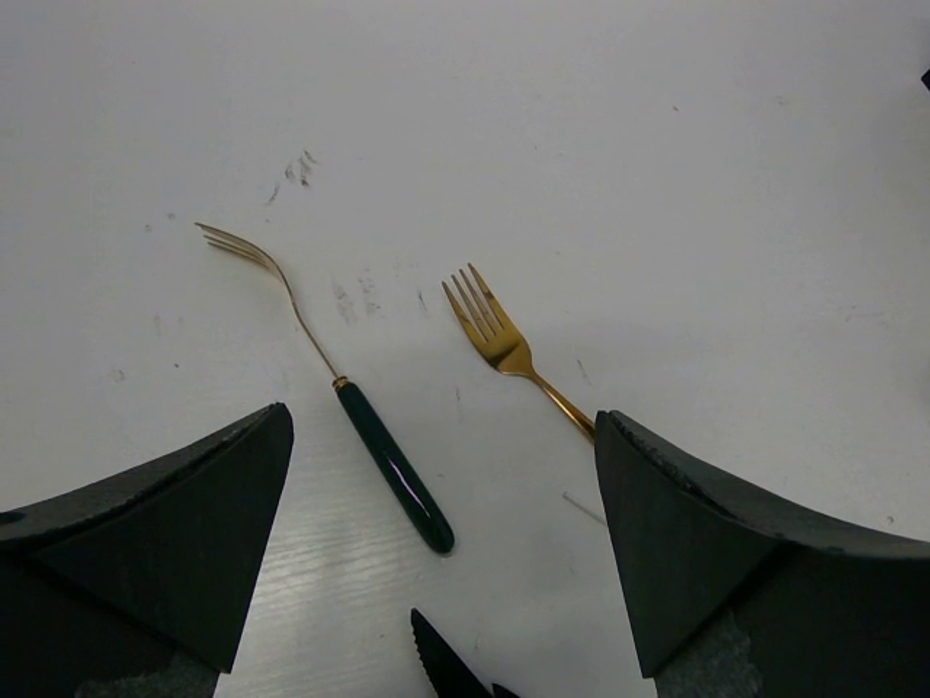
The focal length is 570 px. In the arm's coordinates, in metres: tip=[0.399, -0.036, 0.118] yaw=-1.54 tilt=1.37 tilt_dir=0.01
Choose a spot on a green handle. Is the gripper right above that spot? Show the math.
Green handle: at (394, 471)
Spot straight below the gripper: (424, 505)
Gap right in the image ≈ -0.014 m
Gap up in the image ≈ 0.013 m
Image right, in the arm's axes = (cos(yaw), sin(yaw)) = (cos(-1.54), sin(-1.54)) = (0.031, -1.000)
Image up, in the arm's axes = (-sin(yaw), cos(yaw)) = (1.000, 0.031)
Move = gap right × image right + gap up × image up = -0.014 × (0.031, -1.000) + 0.013 × (1.000, 0.031) = (0.013, 0.014) m
Target = tip + move = (0.399, -0.036) + (0.013, 0.014) = (0.412, -0.022) m
Length of the move = √(0.013² + 0.014²) = 0.019 m
Lined up (within 0.02 m)? 0.019 < 0.02, so yes
